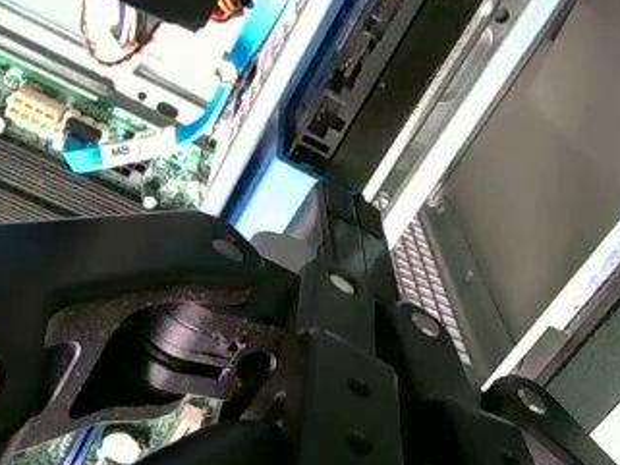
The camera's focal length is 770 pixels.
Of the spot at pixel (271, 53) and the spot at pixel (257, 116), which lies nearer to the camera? The spot at pixel (257, 116)
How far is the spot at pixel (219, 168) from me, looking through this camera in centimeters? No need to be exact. 19 centimetres
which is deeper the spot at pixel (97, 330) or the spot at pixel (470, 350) The spot at pixel (470, 350)
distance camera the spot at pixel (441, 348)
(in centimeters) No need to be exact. 12 centimetres
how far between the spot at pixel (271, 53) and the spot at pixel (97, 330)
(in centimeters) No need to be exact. 12 centimetres
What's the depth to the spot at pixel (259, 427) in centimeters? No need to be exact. 9 centimetres
